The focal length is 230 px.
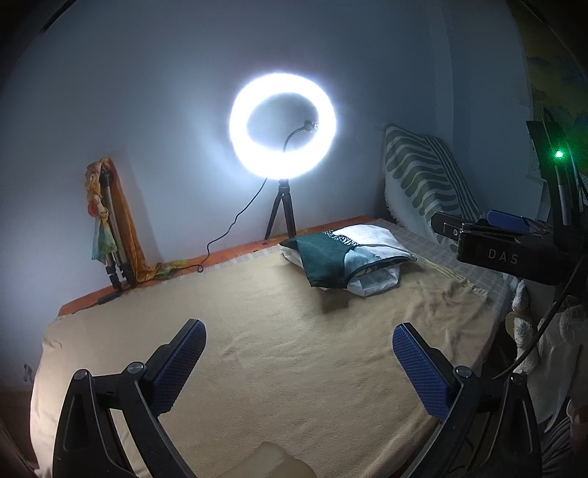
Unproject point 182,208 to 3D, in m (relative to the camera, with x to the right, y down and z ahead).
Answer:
(-0.305, -0.119, 0.544)

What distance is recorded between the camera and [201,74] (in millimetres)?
408

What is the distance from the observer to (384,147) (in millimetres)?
796

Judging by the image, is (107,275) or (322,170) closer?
(107,275)

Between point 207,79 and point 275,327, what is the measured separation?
0.612 m

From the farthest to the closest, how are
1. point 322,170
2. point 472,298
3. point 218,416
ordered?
point 322,170 → point 472,298 → point 218,416

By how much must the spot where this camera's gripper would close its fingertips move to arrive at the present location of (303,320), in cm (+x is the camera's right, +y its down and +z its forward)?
(1.2, 8.3, 25.4)

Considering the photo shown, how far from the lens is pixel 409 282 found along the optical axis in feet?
1.500

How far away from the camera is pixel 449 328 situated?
0.322 m

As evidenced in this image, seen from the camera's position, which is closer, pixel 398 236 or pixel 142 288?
pixel 142 288

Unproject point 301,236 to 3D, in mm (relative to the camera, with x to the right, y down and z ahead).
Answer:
(14, -39, 549)

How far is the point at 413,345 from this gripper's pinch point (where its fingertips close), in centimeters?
7.1

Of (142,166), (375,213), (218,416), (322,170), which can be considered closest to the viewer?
(218,416)

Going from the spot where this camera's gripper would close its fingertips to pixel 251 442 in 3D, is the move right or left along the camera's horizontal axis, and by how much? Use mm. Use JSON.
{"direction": "left", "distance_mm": 52}

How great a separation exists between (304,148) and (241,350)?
0.503m

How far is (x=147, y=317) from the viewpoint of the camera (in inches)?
15.01

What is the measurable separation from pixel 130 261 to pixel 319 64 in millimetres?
805

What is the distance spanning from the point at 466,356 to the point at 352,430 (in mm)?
223

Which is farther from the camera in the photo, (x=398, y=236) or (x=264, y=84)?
(x=398, y=236)

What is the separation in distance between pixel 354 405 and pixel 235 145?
0.589 m

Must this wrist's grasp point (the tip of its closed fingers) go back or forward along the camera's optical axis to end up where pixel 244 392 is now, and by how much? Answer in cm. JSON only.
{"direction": "forward", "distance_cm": 12.8}

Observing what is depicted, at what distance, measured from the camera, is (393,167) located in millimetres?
789

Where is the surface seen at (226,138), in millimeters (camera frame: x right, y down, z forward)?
(-184, -303, 523)

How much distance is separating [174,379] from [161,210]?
0.566m

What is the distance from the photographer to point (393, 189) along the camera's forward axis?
815 mm

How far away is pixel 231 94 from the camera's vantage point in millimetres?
473

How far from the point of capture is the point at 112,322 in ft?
1.163
